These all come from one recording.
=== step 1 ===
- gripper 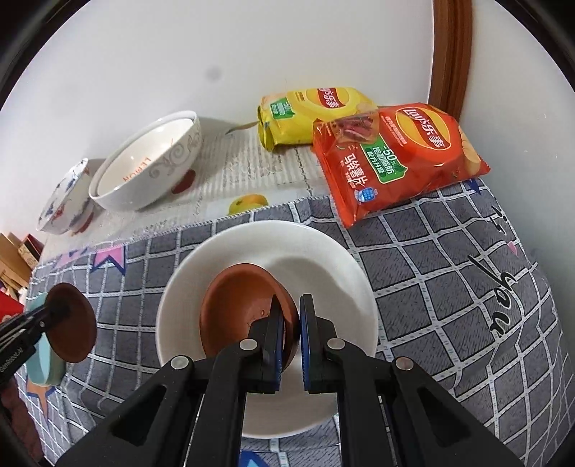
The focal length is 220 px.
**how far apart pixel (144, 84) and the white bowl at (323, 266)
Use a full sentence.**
A straight line from pixel (144, 84) to the white bowl at (323, 266) would be 40.0 centimetres long.

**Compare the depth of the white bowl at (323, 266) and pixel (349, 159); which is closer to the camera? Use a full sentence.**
Of the white bowl at (323, 266) and pixel (349, 159), the camera is closer to the white bowl at (323, 266).

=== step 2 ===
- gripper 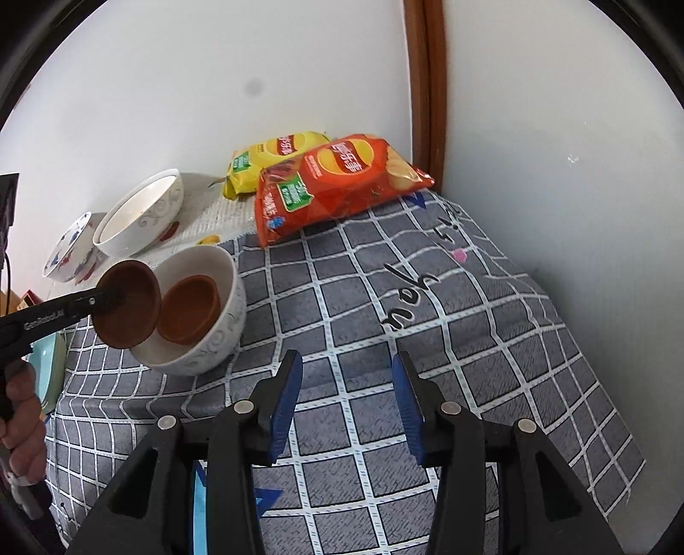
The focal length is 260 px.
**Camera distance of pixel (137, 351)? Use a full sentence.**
Pixel (137, 351) appears at a camera distance of 16.1 centimetres.

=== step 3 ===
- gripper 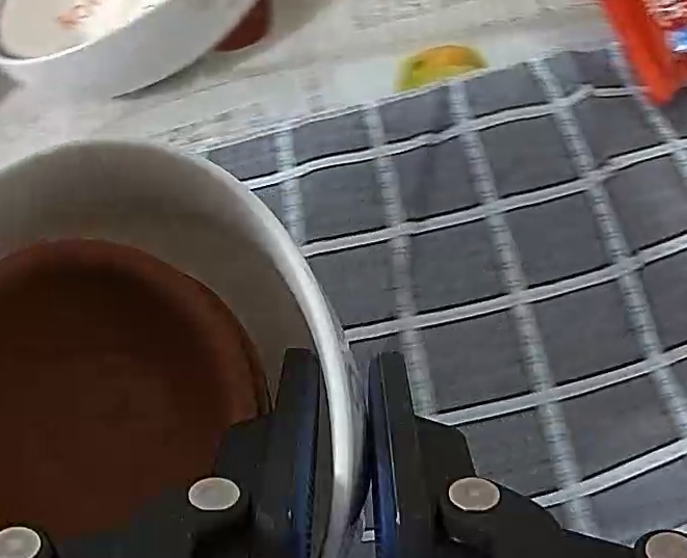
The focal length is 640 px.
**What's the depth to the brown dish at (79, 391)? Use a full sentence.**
The scene depth at the brown dish at (79, 391) is 11.8 centimetres.

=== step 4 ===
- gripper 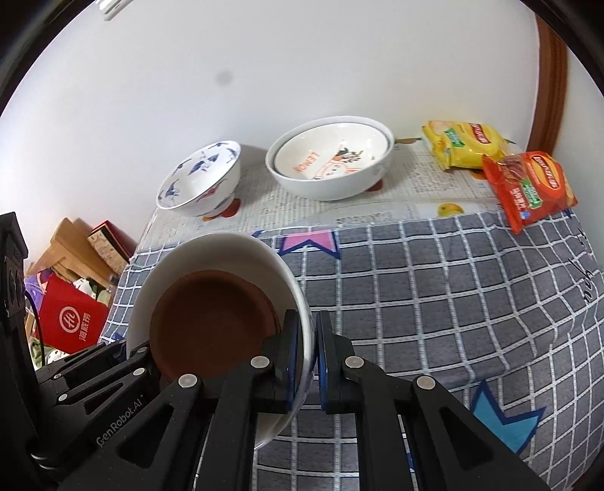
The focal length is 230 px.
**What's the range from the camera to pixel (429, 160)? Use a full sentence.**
In this image, the depth of pixel (429, 160) is roughly 34.0 centimetres.

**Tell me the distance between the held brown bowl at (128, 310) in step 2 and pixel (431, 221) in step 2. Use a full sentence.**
In the real scene, the held brown bowl at (128, 310) in step 2 and pixel (431, 221) in step 2 are separated by 31.3 centimetres, point to point.

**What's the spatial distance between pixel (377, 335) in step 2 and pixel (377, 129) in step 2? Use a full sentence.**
Pixel (377, 129) in step 2 lies at a distance from pixel (377, 335) in step 2 of about 43.3 centimetres.

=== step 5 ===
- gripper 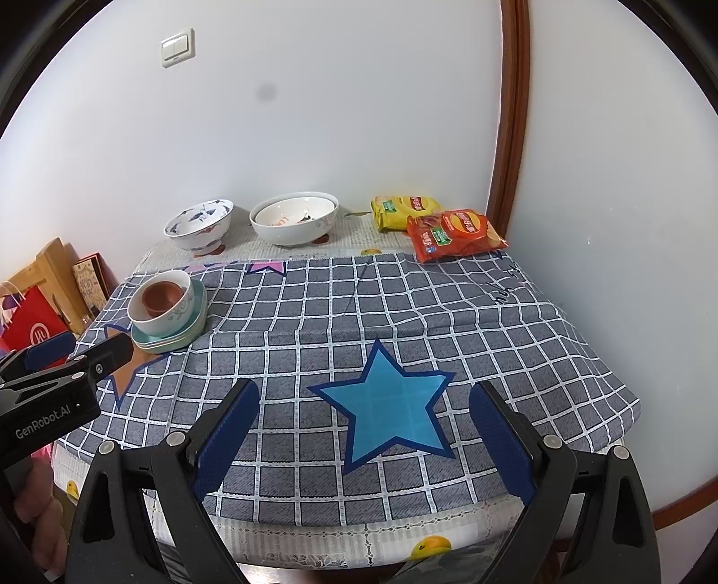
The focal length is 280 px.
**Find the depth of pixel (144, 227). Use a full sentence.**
Pixel (144, 227) has a depth from the camera of 59.5 centimetres.

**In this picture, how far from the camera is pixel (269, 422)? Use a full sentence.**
The depth of pixel (269, 422) is 28.0 centimetres.

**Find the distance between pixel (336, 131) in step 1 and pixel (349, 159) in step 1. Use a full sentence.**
The distance of pixel (336, 131) in step 1 from pixel (349, 159) in step 1 is about 3.7 centimetres.

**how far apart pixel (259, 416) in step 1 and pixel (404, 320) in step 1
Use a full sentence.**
The vector from pixel (259, 416) in step 1 to pixel (404, 320) in step 1 has a length of 11.6 centimetres.

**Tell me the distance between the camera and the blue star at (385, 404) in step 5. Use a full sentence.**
The scene depth at the blue star at (385, 404) in step 5 is 30.0 centimetres.

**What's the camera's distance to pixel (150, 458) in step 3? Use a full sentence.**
By my estimate, pixel (150, 458) in step 3 is 11.6 centimetres from the camera.

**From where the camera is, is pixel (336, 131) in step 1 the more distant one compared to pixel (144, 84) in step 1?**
No.

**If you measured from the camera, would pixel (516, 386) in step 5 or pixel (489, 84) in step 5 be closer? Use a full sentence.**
Of pixel (516, 386) in step 5 and pixel (489, 84) in step 5, the camera is closer to pixel (516, 386) in step 5.

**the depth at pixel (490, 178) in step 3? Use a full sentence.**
Relative to the camera, pixel (490, 178) in step 3 sits at a depth of 25.3 centimetres.

